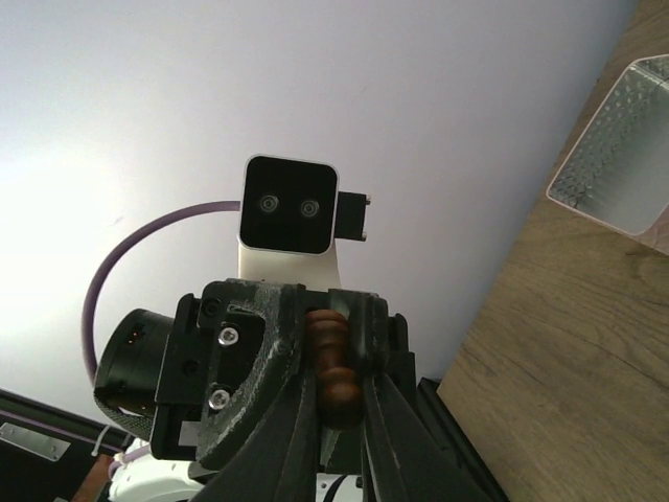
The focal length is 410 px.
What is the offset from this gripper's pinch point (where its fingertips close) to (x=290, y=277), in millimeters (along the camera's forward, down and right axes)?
(92, -22, -21)

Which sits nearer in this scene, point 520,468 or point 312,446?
point 312,446

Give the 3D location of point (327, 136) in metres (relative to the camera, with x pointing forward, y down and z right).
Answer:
(0.632, -0.177, -0.007)

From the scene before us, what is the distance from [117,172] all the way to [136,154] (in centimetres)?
4.0

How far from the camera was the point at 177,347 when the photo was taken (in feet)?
0.53

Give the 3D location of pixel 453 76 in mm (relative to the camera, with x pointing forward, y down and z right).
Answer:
(635, -272, 189)

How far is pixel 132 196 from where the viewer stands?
0.62m

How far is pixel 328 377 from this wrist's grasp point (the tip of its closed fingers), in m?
0.01

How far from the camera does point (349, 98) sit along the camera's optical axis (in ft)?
2.05

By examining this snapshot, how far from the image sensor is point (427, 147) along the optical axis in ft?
2.13

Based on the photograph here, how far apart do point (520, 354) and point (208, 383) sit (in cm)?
46.0

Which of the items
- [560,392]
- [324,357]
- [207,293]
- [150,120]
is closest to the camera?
[324,357]

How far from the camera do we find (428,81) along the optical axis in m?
0.63

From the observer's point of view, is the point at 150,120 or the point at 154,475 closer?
the point at 154,475

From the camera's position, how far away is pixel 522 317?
0.52 meters

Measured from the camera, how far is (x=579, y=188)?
50.1 centimetres

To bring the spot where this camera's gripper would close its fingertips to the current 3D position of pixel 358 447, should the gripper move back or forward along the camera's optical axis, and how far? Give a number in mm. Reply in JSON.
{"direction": "forward", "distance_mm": 30}

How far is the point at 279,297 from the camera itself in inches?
3.62

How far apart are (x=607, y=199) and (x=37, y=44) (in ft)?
2.55

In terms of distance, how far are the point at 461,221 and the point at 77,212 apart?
0.60 meters

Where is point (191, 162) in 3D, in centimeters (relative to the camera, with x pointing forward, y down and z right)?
(61.8, -13.4, -21.4)

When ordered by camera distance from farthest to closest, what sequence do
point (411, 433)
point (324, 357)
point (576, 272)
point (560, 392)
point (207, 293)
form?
point (576, 272), point (560, 392), point (207, 293), point (324, 357), point (411, 433)

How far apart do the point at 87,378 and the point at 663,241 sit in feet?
2.60

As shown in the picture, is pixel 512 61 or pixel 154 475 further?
pixel 512 61

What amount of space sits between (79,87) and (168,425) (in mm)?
607

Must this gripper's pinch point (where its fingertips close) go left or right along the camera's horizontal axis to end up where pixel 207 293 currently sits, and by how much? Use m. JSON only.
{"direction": "left", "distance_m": 0.052}

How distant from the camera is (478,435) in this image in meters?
0.51
